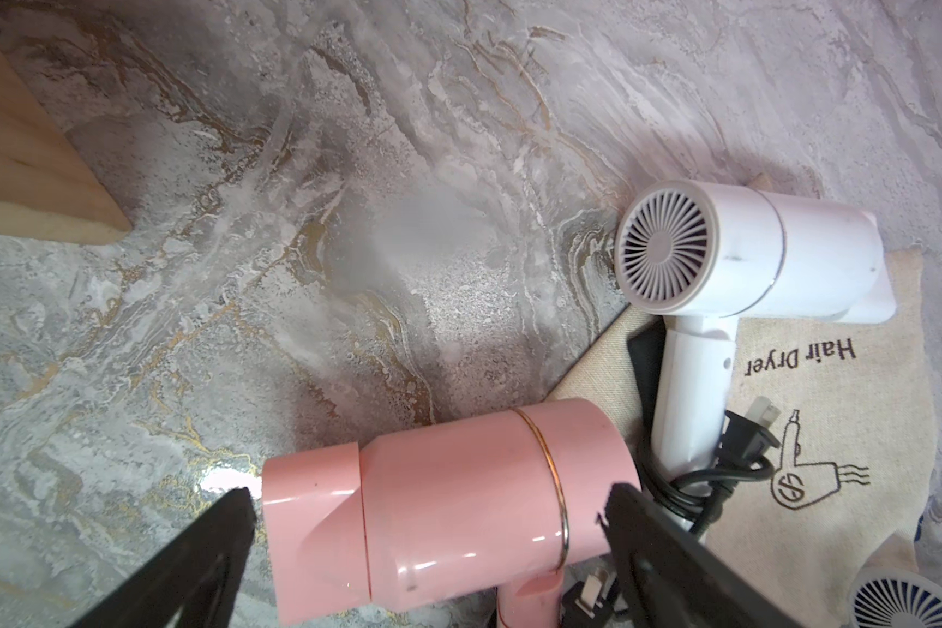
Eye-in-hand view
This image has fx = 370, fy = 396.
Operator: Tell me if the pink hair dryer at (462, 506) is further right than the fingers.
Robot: yes
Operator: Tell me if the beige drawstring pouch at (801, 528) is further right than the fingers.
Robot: yes
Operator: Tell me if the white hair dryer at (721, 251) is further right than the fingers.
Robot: yes
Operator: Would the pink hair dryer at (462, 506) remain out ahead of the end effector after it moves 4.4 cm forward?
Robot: no
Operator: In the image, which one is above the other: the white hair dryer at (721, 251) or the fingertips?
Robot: In the image, the white hair dryer at (721, 251) is above the fingertips.
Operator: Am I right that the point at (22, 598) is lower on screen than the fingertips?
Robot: Yes.
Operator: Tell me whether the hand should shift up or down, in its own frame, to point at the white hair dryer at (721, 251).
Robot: Move the gripper up.
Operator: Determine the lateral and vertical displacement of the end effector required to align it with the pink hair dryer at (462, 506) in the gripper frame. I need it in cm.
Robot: Shift 1.2 cm right and 4.8 cm down.
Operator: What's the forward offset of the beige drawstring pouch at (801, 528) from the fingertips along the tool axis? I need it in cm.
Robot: Around 9.5 cm to go.
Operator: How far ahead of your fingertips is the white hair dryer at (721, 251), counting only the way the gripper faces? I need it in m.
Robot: 0.092 m from the fingertips.
